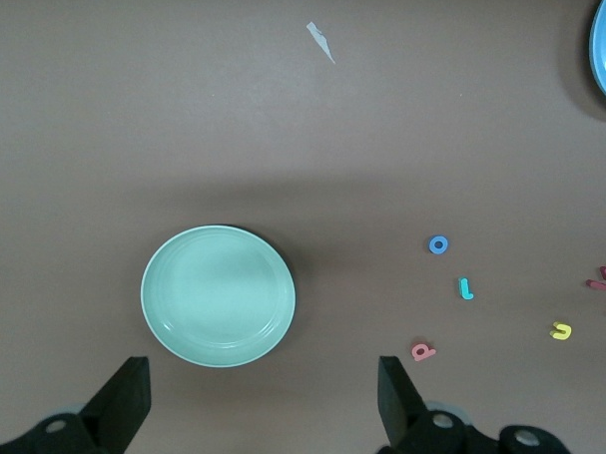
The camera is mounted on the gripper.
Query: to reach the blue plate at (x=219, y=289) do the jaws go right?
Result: No
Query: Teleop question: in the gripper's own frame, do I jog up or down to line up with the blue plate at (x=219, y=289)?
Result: Down
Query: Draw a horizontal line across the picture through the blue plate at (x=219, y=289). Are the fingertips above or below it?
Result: Below
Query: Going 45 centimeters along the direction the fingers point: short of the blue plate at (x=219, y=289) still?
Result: No
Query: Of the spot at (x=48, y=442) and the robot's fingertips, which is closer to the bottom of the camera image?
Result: The spot at (x=48, y=442)
